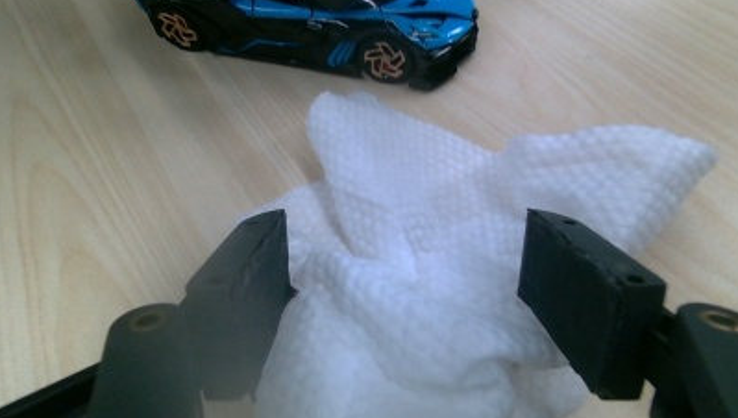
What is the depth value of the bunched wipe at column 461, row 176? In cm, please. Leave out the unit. 12.7
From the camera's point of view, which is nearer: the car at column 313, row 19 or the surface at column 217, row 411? surface at column 217, row 411
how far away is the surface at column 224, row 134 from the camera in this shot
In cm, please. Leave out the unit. 15.5
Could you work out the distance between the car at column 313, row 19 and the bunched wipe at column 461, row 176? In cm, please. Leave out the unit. 8.3
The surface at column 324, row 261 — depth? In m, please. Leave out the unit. 0.097
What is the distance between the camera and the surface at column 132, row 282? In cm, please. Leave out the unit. 12.4
